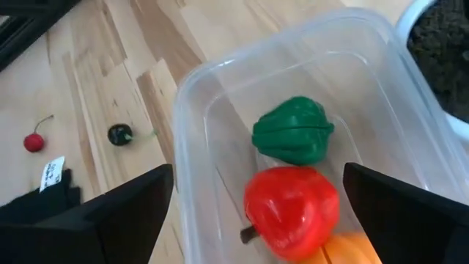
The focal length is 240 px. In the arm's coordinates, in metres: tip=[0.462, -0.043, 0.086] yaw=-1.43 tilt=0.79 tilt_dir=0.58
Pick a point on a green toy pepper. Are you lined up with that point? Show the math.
Green toy pepper: at (292, 130)
Going straight down, the gripper lands at: (279, 181)
Gap right in the picture ≈ 0.008 m
Gap up in the picture ≈ 0.033 m
Picture right, in the arm's axes = (cos(yaw), sin(yaw)) = (cos(-1.43), sin(-1.43)) = (0.140, -0.990)
Picture up, in the arm's axes = (-sin(yaw), cos(yaw)) = (0.990, 0.140)
Move = gap right · picture right + gap up · picture up = 0.008 · (0.140, -0.990) + 0.033 · (0.990, 0.140) = (0.034, -0.003) m
Target = tip + move = (0.462, -0.043) + (0.034, -0.003) = (0.496, -0.046) m
Length of the move = √(0.034² + (-0.003)²) = 0.034 m
Lined up (within 0.02 m)? 0.034 ≥ 0.02, so no
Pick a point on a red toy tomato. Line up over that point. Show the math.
Red toy tomato: at (290, 194)
Going straight down, the gripper lands at: (279, 181)
Gap right in the picture ≈ 0.006 m
Gap up in the picture ≈ -0.008 m
Picture right, in the arm's axes = (cos(yaw), sin(yaw)) = (cos(-1.43), sin(-1.43)) = (0.140, -0.990)
Picture up, in the arm's axes = (-sin(yaw), cos(yaw)) = (0.990, 0.140)
Move = gap right · picture right + gap up · picture up = 0.006 · (0.140, -0.990) + (-0.008) · (0.990, 0.140) = (-0.007, -0.007) m
Target = tip + move = (0.462, -0.043) + (-0.007, -0.007) = (0.455, -0.050) m
Length of the move = √((-0.007)² + (-0.007)²) = 0.010 m
Already lined up (within 0.02 m)? 0.010 < 0.02, so yes
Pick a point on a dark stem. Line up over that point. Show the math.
Dark stem: at (250, 234)
Going straight down, the gripper lands at: (279, 181)
Gap right in the picture ≈ -0.039 m
Gap up in the picture ≈ -0.033 m
Picture right, in the arm's axes = (cos(yaw), sin(yaw)) = (cos(-1.43), sin(-1.43)) = (0.140, -0.990)
Picture up, in the arm's axes = (-sin(yaw), cos(yaw)) = (0.990, 0.140)
Move = gap right · picture right + gap up · picture up = -0.039 · (0.140, -0.990) + (-0.033) · (0.990, 0.140) = (-0.038, 0.034) m
Target = tip + move = (0.462, -0.043) + (-0.038, 0.034) = (0.424, -0.009) m
Length of the move = √((-0.038)² + 0.034²) = 0.051 m
Already lined up (within 0.02 m)? 0.051 ≥ 0.02, so no
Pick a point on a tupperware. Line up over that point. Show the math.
Tupperware: at (335, 61)
Going straight down, the gripper lands at: (279, 181)
Gap right in the picture ≈ 0.042 m
Gap up in the picture ≈ 0.104 m
Picture right, in the arm's axes = (cos(yaw), sin(yaw)) = (cos(-1.43), sin(-1.43)) = (0.140, -0.990)
Picture up, in the arm's axes = (-sin(yaw), cos(yaw)) = (0.990, 0.140)
Move = gap right · picture right + gap up · picture up = 0.042 · (0.140, -0.990) + 0.104 · (0.990, 0.140) = (0.109, -0.027) m
Target = tip + move = (0.462, -0.043) + (0.109, -0.027) = (0.571, -0.070) m
Length of the move = √(0.109² + (-0.027)²) = 0.112 m
Already lined up (within 0.02 m)? 0.112 ≥ 0.02, so no
